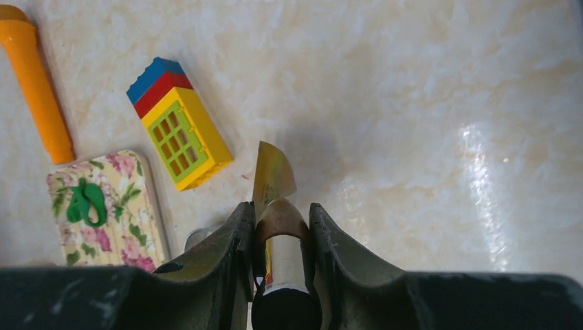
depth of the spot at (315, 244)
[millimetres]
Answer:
That's 104 mm.
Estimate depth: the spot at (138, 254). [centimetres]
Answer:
Approximately 40.9 cm.
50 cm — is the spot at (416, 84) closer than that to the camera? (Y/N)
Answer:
Y
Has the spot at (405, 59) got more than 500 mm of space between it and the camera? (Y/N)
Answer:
N
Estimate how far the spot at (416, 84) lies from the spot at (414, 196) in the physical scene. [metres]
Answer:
Somewhere around 0.098 m.
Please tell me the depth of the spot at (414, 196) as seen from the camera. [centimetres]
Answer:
Maybe 26.4 cm.
